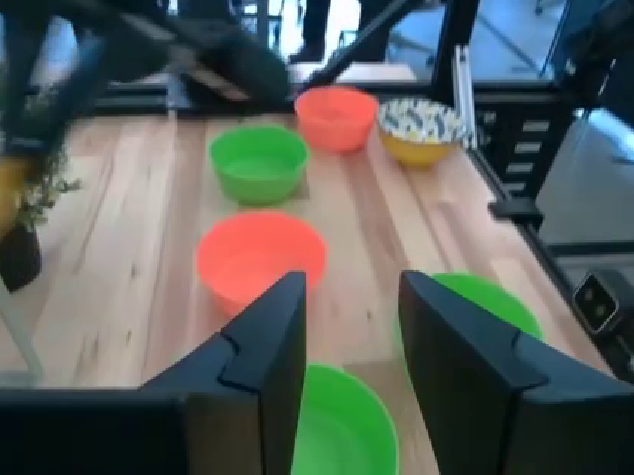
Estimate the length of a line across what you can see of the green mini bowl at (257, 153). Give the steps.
Real size: about 11.4 cm
Edge pixels: (213, 164), (305, 164)
Apparent size = 305 - 213 = 92 px
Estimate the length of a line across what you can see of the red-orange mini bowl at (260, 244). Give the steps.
Real size: about 11.7 cm
Edge pixels: (201, 276), (320, 237)
Apparent size = sqrt((320 - 201)^2 + (276 - 237)^2) = 125 px
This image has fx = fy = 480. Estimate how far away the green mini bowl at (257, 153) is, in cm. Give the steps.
Distance = focal length * real size / apparent size = 480 * 11.4 / 92 = 59.5 cm
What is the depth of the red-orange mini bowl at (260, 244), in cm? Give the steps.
Distance = focal length * real size / apparent size = 480 * 11.7 / 125 = 44.9 cm
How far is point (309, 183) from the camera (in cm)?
60.6
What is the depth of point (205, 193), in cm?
57.8
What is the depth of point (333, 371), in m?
0.347
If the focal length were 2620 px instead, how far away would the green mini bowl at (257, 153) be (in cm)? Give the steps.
Distance = focal length * real size / apparent size = 2620 * 11.4 / 92 = 324.7 cm
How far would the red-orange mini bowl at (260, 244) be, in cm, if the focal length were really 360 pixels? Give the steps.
Distance = focal length * real size / apparent size = 360 * 11.7 / 125 = 33.7 cm
